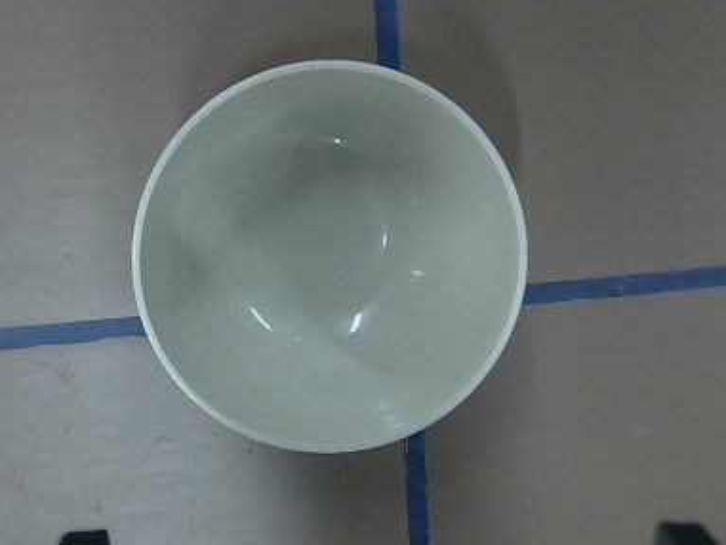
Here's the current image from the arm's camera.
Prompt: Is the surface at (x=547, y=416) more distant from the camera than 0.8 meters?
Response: No

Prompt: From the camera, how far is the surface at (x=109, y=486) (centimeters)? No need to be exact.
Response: About 42 centimeters

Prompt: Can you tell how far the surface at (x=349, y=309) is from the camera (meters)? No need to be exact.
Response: About 0.42 meters

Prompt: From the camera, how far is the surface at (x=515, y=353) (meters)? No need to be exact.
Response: About 0.43 meters

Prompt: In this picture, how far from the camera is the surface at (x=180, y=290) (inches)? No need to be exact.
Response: About 15 inches

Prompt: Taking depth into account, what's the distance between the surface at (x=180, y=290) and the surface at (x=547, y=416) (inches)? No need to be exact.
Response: About 7 inches

